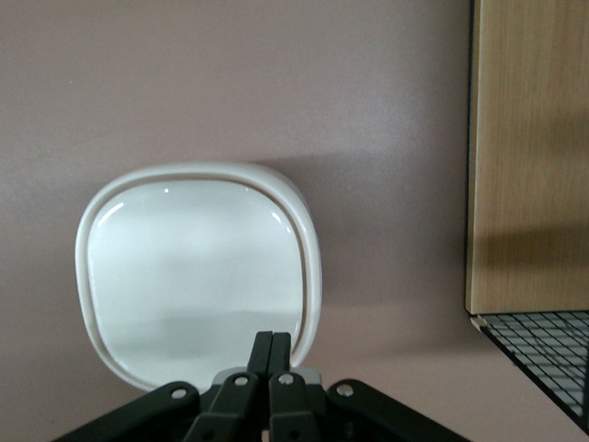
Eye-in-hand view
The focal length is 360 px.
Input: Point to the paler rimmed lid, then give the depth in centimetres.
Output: x=194, y=275, 18.6 cm
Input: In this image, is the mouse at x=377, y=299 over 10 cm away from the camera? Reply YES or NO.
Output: I'd need a view that shows the mouse, and this one doesn't.
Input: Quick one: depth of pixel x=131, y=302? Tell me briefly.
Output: That's 18.8 cm.
